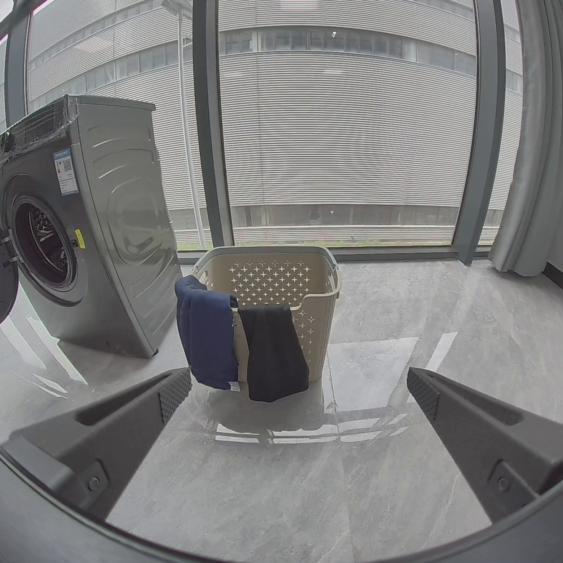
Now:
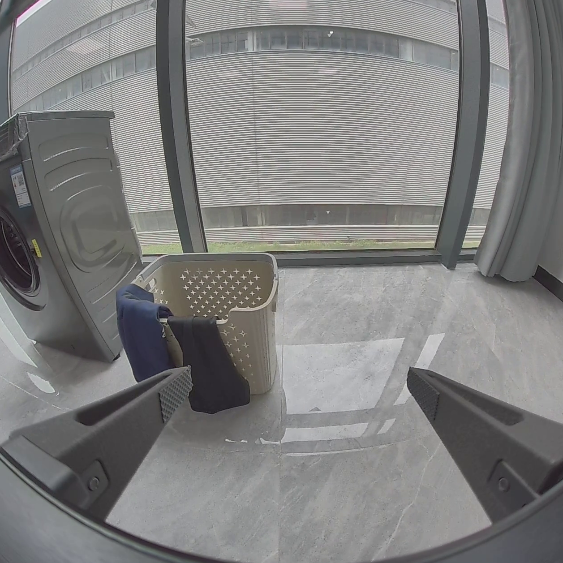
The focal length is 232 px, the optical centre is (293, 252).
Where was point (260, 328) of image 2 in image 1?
[327, 314]
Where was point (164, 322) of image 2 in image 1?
[235, 311]
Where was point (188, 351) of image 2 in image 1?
[257, 340]
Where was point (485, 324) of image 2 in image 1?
[503, 315]
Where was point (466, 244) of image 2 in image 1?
[481, 242]
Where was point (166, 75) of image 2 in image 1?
[203, 71]
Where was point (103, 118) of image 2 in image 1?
[146, 110]
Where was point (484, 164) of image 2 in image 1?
[499, 166]
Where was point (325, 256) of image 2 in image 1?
[351, 252]
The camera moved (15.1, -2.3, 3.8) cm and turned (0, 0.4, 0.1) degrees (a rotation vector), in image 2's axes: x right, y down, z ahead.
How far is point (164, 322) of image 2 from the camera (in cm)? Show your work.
Same point in image 1: (235, 311)
Lens distortion: too large to triangulate
Depth by eye ≈ 46.1 cm
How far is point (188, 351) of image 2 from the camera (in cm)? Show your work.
Same point in image 1: (257, 340)
Lens distortion: too large to triangulate
Depth by eye ≈ 46.2 cm
